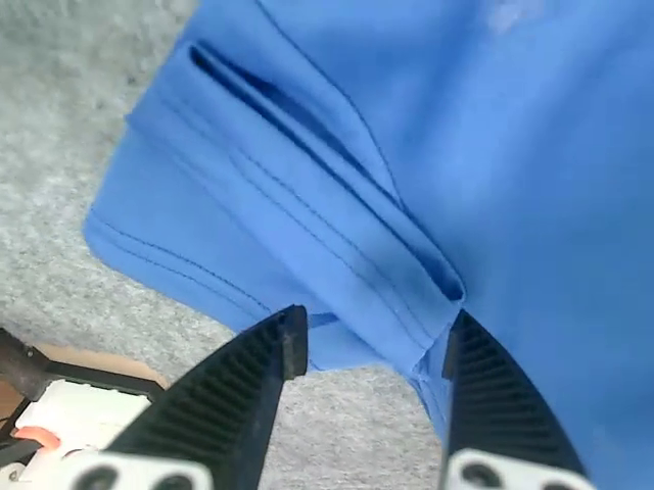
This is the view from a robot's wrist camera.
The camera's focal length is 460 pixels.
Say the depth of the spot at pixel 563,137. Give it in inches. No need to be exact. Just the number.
5
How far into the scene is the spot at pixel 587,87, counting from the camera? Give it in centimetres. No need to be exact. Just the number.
11
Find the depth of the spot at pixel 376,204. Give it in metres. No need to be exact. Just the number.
0.14
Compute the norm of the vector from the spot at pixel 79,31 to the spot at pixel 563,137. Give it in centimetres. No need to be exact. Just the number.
13
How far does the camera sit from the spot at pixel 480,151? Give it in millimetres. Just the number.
124
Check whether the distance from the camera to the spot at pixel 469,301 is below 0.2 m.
yes
